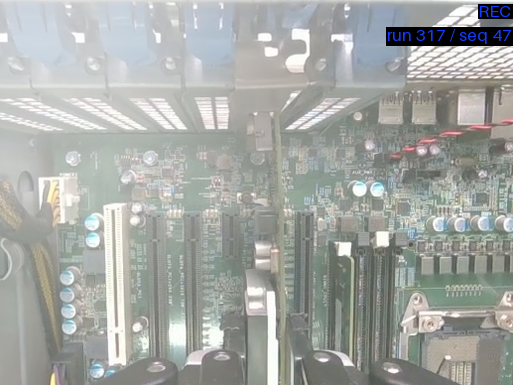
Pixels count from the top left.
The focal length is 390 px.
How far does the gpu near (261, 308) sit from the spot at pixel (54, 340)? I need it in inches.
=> I get 5.2 inches.
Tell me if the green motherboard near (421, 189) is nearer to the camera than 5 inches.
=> no
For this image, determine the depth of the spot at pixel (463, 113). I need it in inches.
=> The depth is 7.8 inches.
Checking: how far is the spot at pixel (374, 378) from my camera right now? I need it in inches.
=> Around 3.6 inches.
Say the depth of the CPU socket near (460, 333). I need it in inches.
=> The depth is 9.0 inches.
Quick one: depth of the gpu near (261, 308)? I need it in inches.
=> Roughly 5.8 inches from the viewpoint.
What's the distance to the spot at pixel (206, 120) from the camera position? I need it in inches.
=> Depth: 6.7 inches.
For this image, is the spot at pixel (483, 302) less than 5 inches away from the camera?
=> no
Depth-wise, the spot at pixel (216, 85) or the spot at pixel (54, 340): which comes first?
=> The closer one is the spot at pixel (216, 85).
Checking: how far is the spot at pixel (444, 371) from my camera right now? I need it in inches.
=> Roughly 9.0 inches.
